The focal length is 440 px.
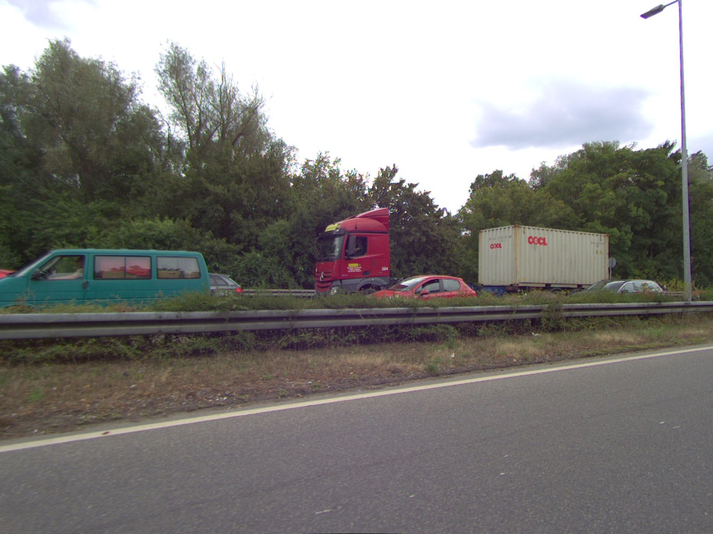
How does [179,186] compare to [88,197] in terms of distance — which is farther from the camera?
[88,197]

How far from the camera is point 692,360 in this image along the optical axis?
7.41 m

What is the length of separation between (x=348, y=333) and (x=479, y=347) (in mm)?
2340

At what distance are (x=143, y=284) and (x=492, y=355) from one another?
25.1 feet

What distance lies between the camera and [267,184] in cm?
3244

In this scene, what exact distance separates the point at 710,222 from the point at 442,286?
139 feet

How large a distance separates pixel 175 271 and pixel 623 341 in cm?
979

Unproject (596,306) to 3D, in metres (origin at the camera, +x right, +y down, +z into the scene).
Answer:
(6.09, 0.97, 11.10)

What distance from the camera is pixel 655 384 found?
579cm

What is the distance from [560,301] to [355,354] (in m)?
5.73

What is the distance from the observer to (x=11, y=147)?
31362mm

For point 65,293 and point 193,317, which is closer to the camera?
point 193,317

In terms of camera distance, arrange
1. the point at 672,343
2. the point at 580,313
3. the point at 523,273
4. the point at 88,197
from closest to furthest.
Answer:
the point at 672,343, the point at 580,313, the point at 523,273, the point at 88,197

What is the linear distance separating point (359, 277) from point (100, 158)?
92.5 ft

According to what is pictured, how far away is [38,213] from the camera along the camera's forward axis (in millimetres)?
29323

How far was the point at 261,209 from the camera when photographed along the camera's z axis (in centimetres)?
3195

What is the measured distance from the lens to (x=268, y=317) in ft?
22.8

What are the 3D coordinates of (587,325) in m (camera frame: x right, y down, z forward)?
(5.71, 1.40, 10.79)

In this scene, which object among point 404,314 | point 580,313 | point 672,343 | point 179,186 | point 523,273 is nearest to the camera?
point 404,314

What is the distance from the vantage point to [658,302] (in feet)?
40.6

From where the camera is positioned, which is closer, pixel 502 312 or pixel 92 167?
pixel 502 312

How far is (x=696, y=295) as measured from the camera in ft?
46.7

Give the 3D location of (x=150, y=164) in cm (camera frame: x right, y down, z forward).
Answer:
(-1462, -702, 3136)
